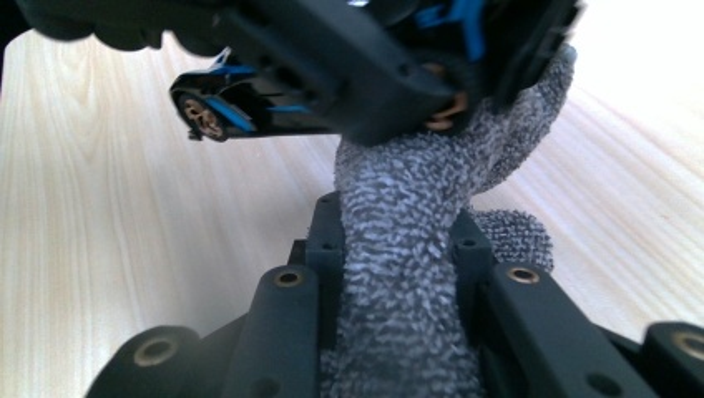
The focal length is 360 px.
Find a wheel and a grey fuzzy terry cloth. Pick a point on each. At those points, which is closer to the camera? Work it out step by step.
Wheel: pixel (203, 120), depth ~ 12.6 cm
Grey fuzzy terry cloth: pixel (409, 179), depth ~ 7.4 cm
Comparison: 7.4 < 12.6
Answer: grey fuzzy terry cloth
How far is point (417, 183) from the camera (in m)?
0.074
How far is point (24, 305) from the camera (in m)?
0.199
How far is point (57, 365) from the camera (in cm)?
17.7
